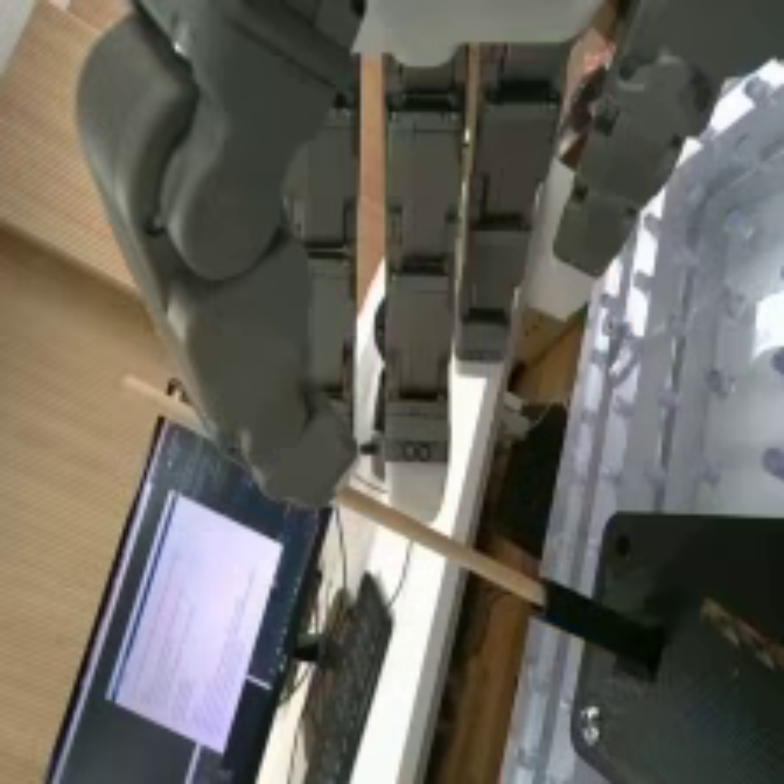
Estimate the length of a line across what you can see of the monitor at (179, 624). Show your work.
True span ≈ 32.2 cm
Opposite edges: (102, 600), (289, 659)
Span in the image = sqrt((289 - 102)^2 + (659 - 600)^2) = 196 px
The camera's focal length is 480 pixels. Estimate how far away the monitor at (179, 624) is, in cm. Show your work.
Distance from the camera = focal length * true span / span in the image = 480 * 32.2 / 196 = 78.9 cm
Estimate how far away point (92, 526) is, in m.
2.247
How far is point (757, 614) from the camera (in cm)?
12.8
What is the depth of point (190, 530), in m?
0.816
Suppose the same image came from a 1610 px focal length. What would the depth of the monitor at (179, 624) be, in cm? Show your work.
Distance from the camera = focal length * true span / span in the image = 1610 * 32.2 / 196 = 264.5 cm
